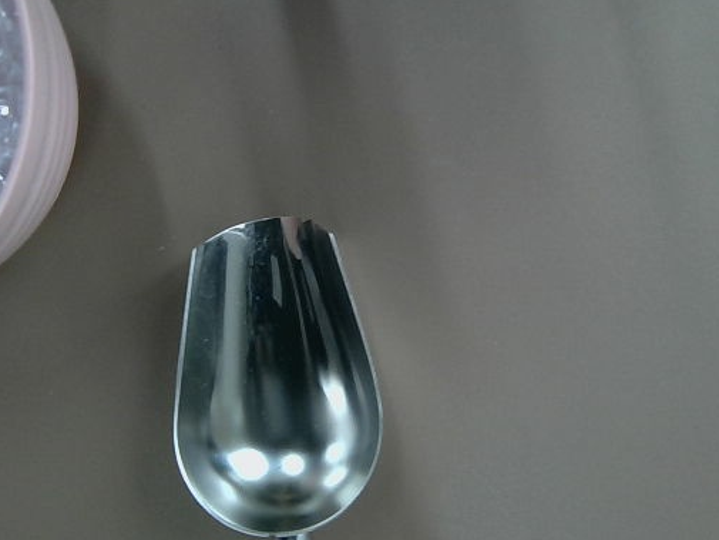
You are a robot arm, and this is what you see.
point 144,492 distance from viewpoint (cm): 35.2
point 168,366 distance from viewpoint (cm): 34.8
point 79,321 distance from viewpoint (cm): 35.3
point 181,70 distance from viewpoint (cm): 34.2
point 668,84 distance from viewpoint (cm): 31.4
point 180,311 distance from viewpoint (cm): 34.6
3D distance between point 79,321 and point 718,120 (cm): 33.7
